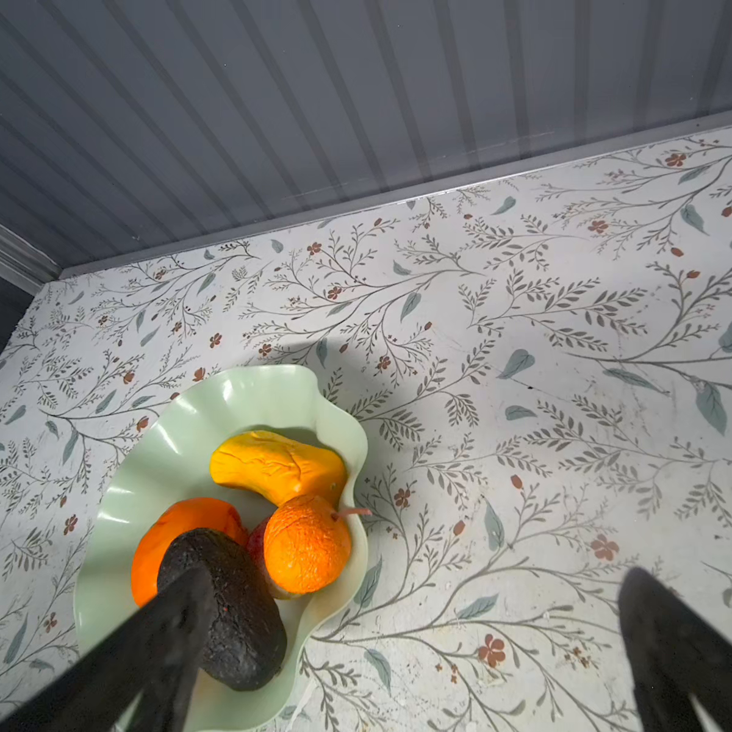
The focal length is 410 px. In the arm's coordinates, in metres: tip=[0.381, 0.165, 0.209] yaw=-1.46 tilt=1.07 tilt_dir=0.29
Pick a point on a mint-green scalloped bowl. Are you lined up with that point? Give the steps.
Mint-green scalloped bowl: pixel (252, 398)
Spot straight below the gripper: (514, 623)
Offset right in the picture ≈ -0.188 m
Offset up in the picture ≈ 0.151 m
Picture right, in the arm's axes = (cos(yaw), sin(yaw)) = (cos(-1.46), sin(-1.46)) = (0.111, -0.994)
Picture up, in the arm's axes = (-sin(yaw), cos(yaw)) = (0.994, 0.111)
Move = offset right × picture right + offset up × picture up = -0.188 × (0.111, -0.994) + 0.151 × (0.994, 0.111) = (0.129, 0.204) m
New position = tip + move = (0.381, 0.165) + (0.129, 0.204) = (0.510, 0.369) m
Length of the move = √(0.129² + 0.204²) = 0.241 m
Lined up (within 0.02 m)? 0.241 ≥ 0.02, so no
